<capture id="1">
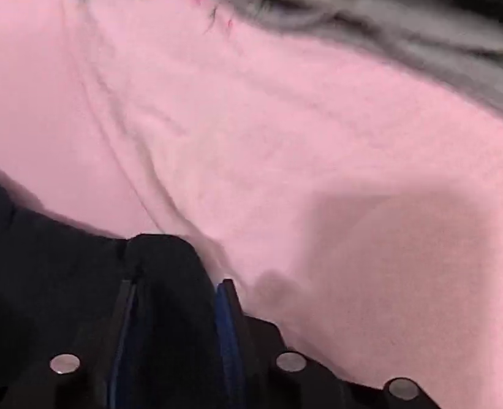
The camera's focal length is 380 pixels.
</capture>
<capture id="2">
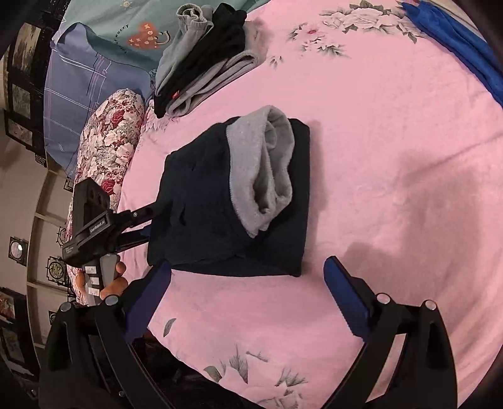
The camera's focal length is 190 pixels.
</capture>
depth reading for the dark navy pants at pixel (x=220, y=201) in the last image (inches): 5.8
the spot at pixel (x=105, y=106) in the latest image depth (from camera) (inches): 21.7
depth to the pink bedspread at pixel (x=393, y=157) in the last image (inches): 5.2
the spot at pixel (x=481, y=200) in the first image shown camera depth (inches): 7.0
